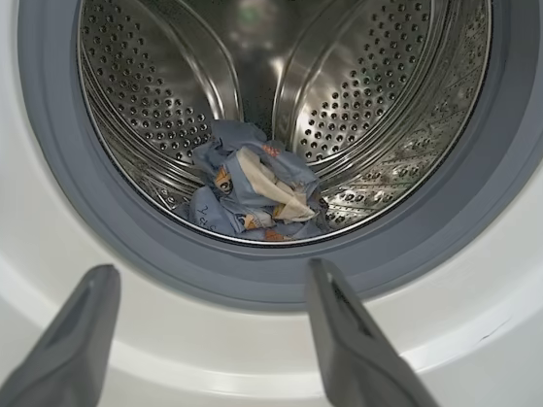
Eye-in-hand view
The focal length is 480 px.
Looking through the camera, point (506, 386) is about 412 millimetres away.
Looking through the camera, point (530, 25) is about 290 millimetres away.
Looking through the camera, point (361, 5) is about 589 millimetres away.
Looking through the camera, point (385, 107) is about 667 millimetres away.
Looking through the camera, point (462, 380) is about 401 millimetres away.
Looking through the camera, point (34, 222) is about 305 millimetres away.
